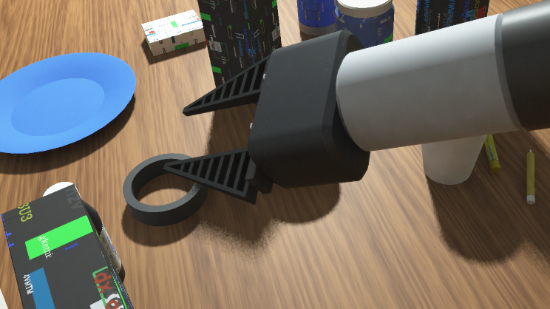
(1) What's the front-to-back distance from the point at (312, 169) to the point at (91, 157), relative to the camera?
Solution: 44.3 cm
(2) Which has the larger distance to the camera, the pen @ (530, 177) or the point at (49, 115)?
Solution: the point at (49, 115)
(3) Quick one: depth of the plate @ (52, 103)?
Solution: 82.5 cm
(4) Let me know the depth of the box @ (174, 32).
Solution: 89.7 cm
